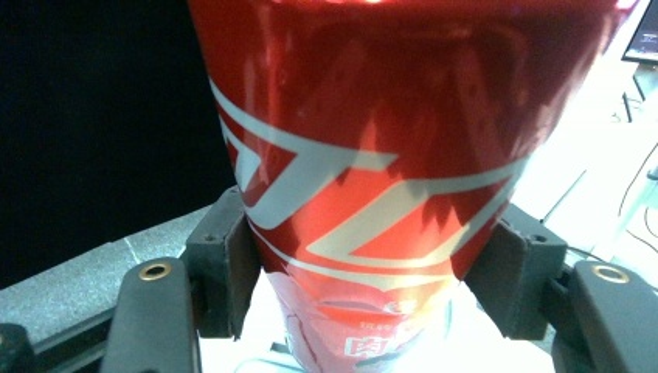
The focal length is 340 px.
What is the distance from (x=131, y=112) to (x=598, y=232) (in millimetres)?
2062

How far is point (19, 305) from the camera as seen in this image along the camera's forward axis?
121.8 centimetres

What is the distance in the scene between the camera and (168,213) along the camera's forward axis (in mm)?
1223

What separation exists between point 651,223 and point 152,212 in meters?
2.335

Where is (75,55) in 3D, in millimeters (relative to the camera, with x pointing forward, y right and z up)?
(812, -614, 317)

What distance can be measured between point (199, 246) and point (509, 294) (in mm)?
69

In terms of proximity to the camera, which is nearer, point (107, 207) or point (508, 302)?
point (508, 302)

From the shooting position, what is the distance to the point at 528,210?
1.672 meters

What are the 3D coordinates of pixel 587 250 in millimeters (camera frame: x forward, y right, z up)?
(1529, 1183, -297)

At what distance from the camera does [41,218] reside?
0.969 meters

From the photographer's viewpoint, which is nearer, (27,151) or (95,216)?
(27,151)

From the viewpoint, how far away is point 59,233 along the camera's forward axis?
1.028 meters

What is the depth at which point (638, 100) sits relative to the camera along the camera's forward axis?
113.76 inches

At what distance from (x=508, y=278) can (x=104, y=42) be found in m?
1.031

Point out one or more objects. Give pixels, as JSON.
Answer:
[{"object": "can", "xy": [373, 233]}]

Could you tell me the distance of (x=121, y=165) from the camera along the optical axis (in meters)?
1.026

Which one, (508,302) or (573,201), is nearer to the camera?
(508,302)

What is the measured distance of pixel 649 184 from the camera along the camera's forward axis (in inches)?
54.16
